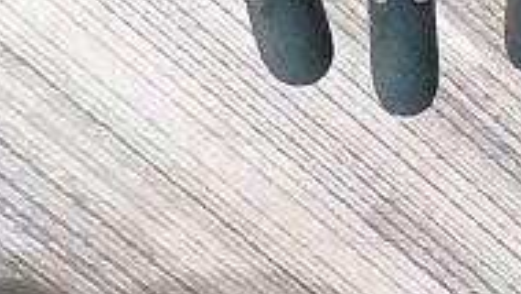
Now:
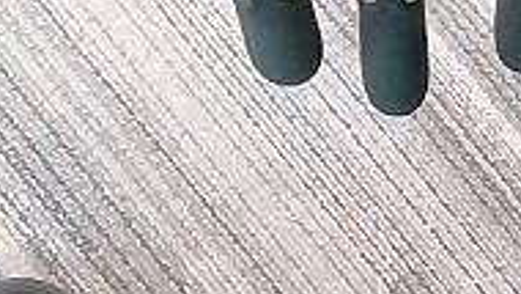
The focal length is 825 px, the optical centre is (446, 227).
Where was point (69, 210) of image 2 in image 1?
[16, 202]
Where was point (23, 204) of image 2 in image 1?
out of view
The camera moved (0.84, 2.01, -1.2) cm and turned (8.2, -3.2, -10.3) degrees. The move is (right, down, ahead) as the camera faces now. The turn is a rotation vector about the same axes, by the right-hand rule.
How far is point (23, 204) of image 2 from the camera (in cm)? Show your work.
Same point in image 1: out of view, so can't triangulate
Depth ≈ 43.0 cm
